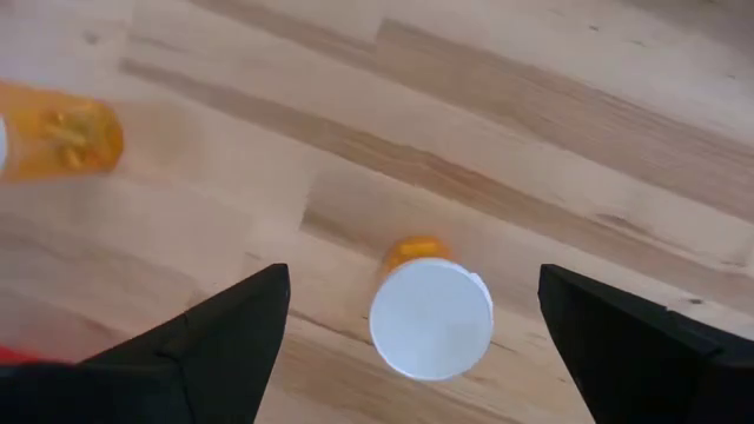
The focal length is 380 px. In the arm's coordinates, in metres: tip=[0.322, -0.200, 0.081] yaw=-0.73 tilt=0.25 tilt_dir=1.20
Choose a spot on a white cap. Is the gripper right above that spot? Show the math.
White cap: at (430, 316)
Spot straight below the gripper: (421, 256)
Error right in the picture ≈ 0.004 m
Error up in the picture ≈ -0.021 m
Picture right, in the arm's axes = (cos(yaw), sin(yaw)) = (cos(-0.73), sin(-0.73)) = (0.745, -0.667)
Picture up, in the arm's axes = (-sin(yaw), cos(yaw)) = (0.667, 0.745)
Move = error right × picture right + error up × picture up = 0.004 × (0.745, -0.667) + (-0.021) × (0.667, 0.745) = (-0.011, -0.018) m
New position = tip + move = (0.322, -0.200) + (-0.011, -0.018) = (0.311, -0.218) m
Distance to move = √((-0.011)² + (-0.018)²) = 0.021 m
Lined up (within 0.02 m)? 0.021 ≥ 0.02, so no
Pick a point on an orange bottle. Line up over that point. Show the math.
Orange bottle: at (61, 133)
Spot straight below the gripper: (421, 256)
Error right in the picture ≈ -0.152 m
Error up in the picture ≈ 0.045 m
Picture right, in the arm's axes = (cos(yaw), sin(yaw)) = (cos(-0.73), sin(-0.73)) = (0.745, -0.667)
Picture up, in the arm's axes = (-sin(yaw), cos(yaw)) = (0.667, 0.745)
Move = error right × picture right + error up × picture up = -0.152 × (0.745, -0.667) + 0.045 × (0.667, 0.745) = (-0.083, 0.135) m
New position = tip + move = (0.322, -0.200) + (-0.083, 0.135) = (0.239, -0.065) m
Distance to move = √((-0.083)² + 0.135²) = 0.158 m
Lined up to begin with (within 0.02 m)? 0.158 ≥ 0.02, so no
